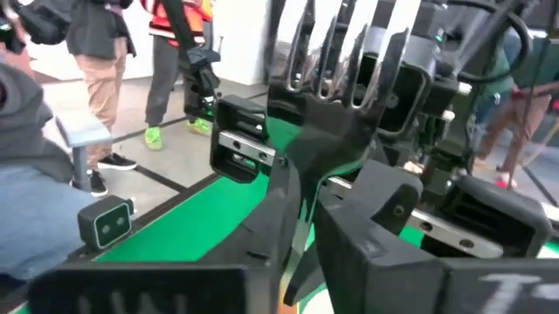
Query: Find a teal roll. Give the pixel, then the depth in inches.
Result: I can't see the teal roll here.
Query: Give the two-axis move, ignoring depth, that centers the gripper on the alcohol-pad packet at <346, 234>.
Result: I can't see the alcohol-pad packet here.
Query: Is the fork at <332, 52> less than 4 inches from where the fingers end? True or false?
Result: true
